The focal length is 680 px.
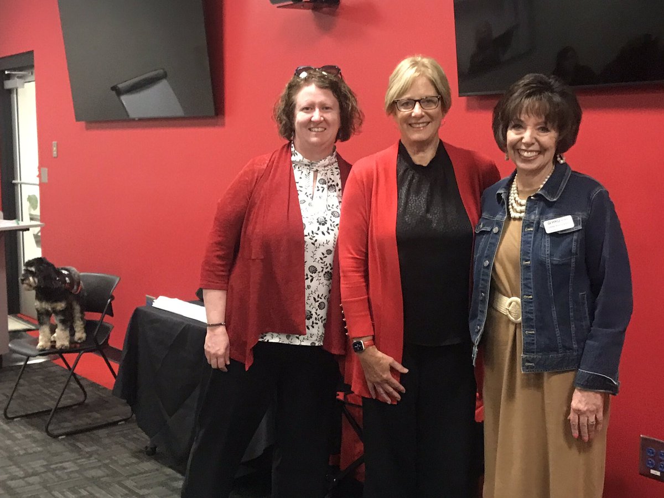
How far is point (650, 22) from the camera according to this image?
194 cm

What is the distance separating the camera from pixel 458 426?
1.77 m

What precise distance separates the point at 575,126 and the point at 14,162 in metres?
5.48

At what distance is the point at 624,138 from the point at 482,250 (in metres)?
0.79

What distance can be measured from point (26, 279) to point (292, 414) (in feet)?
7.32

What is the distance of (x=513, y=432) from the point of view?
1680 mm

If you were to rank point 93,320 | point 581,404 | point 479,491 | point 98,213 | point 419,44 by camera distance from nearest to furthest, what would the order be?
point 581,404 → point 479,491 → point 419,44 → point 93,320 → point 98,213

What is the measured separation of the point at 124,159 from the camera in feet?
14.8

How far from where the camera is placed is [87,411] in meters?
3.74

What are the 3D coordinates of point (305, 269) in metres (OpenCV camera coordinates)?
(-0.08, 0.06, 1.94)

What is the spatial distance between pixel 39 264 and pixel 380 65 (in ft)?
6.94

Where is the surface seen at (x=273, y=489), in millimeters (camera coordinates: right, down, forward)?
(-183, 750, 2104)

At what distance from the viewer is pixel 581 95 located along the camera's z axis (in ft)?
7.29

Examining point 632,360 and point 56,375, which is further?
point 56,375

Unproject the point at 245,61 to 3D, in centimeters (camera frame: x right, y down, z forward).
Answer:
(-45, -97, 350)

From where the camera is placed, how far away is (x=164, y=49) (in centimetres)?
382

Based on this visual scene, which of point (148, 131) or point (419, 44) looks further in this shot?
point (148, 131)

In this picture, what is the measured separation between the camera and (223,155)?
3719mm

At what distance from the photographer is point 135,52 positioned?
160 inches

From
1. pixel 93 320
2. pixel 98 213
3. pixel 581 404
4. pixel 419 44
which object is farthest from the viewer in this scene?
pixel 98 213

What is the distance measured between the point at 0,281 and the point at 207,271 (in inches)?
111

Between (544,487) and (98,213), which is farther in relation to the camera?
(98,213)

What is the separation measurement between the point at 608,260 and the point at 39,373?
394 cm
